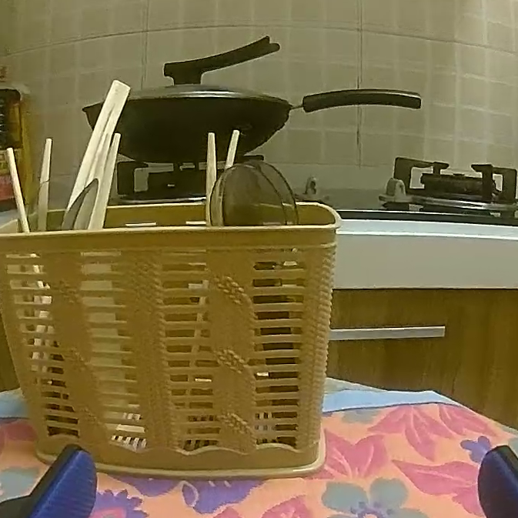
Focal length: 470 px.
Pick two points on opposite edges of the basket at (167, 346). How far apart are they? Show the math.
Physical span ≈ 16.3 cm
Opposite edges: (163, 204), (163, 476)
Apparent span = 476 - 204 = 272 px
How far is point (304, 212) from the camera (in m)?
0.270
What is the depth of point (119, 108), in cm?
28.2
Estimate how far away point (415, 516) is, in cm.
23.4
